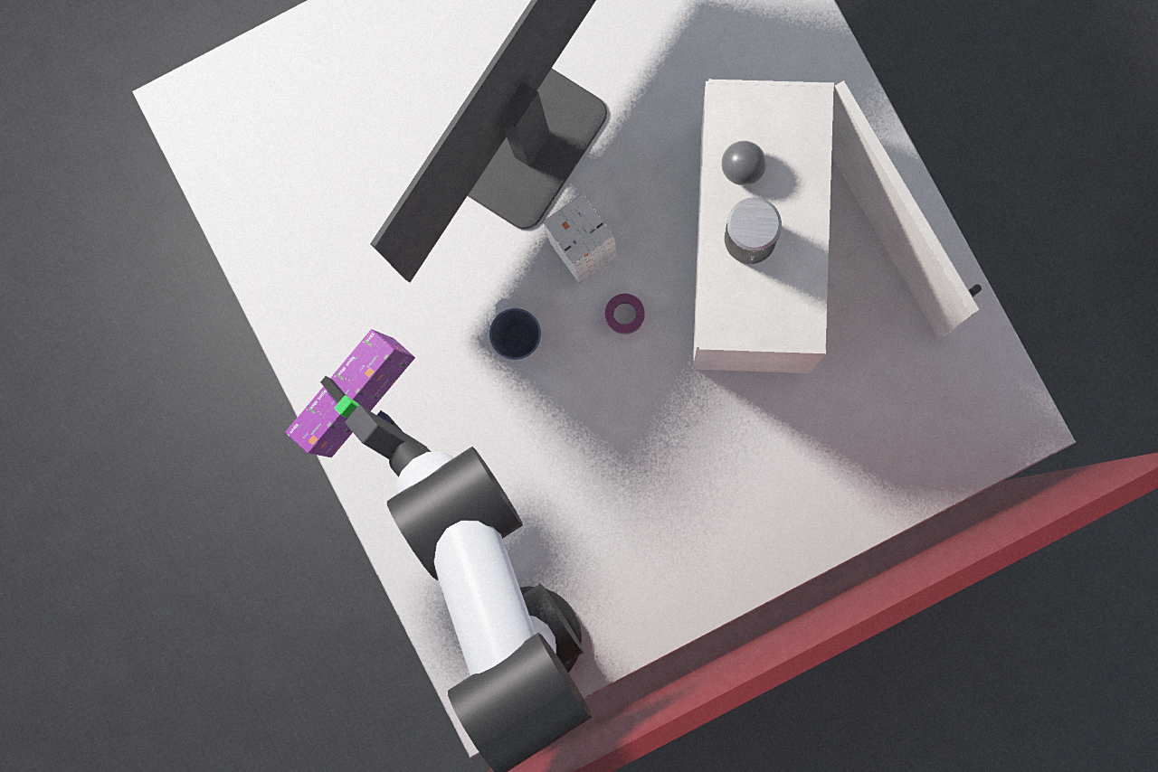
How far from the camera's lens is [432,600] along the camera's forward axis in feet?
9.211

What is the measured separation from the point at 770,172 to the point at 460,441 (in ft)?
2.005

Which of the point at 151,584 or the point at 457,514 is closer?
the point at 457,514

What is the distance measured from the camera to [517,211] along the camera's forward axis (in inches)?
111.65

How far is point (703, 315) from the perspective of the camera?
252.8cm

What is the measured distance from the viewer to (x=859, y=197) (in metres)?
2.793

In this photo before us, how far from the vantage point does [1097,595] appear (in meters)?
3.626

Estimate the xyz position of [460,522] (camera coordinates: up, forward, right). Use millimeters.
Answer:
(-156, 2267, -134)

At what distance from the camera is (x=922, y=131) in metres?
3.706

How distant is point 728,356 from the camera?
8.557 feet

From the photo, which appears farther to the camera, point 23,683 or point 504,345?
point 23,683

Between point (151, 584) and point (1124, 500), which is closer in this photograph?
point (1124, 500)

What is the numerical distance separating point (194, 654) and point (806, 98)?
1749 mm

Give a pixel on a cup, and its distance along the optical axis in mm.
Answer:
(515, 334), 2828 mm

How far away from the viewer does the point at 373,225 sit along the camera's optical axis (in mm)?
2853

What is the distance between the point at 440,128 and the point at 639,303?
38.4 centimetres

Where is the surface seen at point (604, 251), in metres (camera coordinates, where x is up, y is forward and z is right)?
(0.183, 2.710, 0.035)

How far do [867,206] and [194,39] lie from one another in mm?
1563

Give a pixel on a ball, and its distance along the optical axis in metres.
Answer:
(744, 163), 2.485 metres
